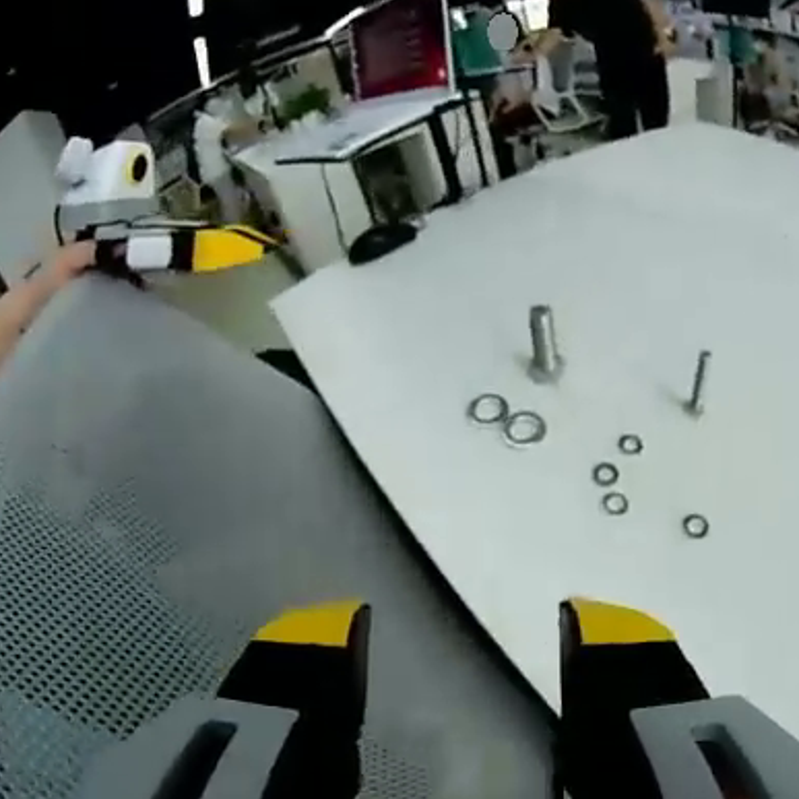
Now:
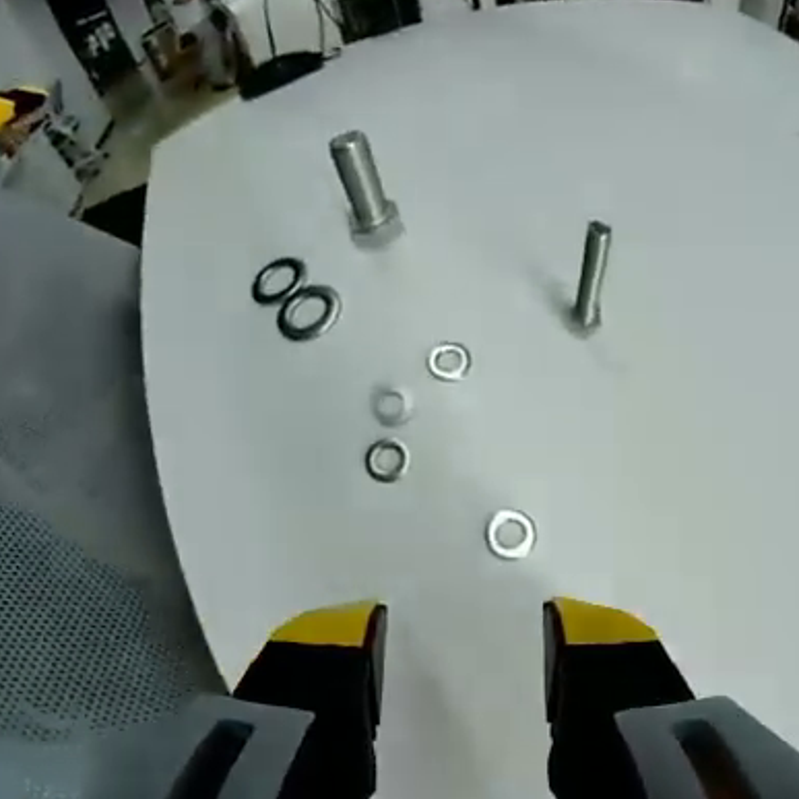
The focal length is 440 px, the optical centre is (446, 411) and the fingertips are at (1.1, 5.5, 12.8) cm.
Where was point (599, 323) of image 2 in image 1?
[703, 408]
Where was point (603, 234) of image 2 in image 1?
[708, 357]
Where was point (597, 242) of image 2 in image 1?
[705, 362]
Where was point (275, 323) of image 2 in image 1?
[497, 437]
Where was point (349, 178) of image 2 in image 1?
[538, 340]
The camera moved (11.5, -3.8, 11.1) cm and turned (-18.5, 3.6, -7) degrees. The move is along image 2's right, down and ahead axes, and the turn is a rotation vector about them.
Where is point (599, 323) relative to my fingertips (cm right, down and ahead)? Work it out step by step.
Match in image 1: (703, 408)
Lens distortion: too large to triangulate
Depth ≈ 19.0 cm
Right of the camera ≈ 7.0 cm
Down from the camera ≈ -4.1 cm
Offset = (right, down, depth) - fingertips = (7.0, -4.1, 19.0) - (1.1, 5.5, 12.8) = (5.9, -9.6, 6.2) cm
Between the fingers? no
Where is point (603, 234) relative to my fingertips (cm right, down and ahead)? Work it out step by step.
Match in image 1: (708, 357)
Lens distortion: too large to triangulate
Depth ≈ 13.9 cm
Right of the camera ≈ 5.6 cm
Down from the camera ≈ -6.3 cm
Offset = (right, down, depth) - fingertips = (5.6, -6.3, 13.9) - (1.1, 5.5, 12.8) = (4.5, -11.8, 1.1) cm
Between the fingers? no
